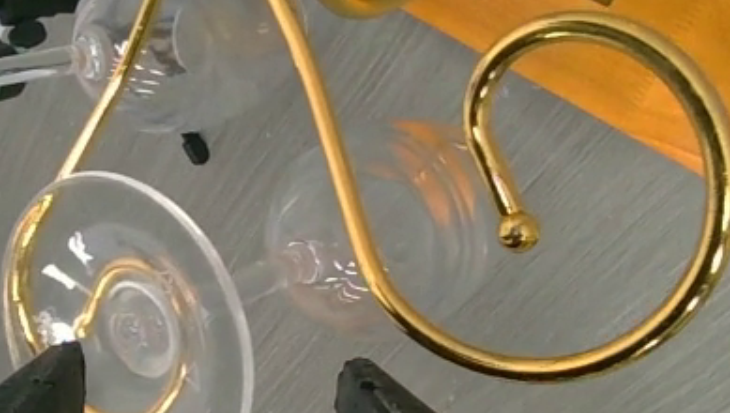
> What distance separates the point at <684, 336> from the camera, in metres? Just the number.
0.446
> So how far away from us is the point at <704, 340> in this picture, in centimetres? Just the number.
44.3
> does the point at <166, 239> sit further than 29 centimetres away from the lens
No.
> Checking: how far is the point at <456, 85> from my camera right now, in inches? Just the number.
19.2
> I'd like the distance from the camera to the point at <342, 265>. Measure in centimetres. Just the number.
23.0
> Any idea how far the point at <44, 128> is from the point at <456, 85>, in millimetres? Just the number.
372
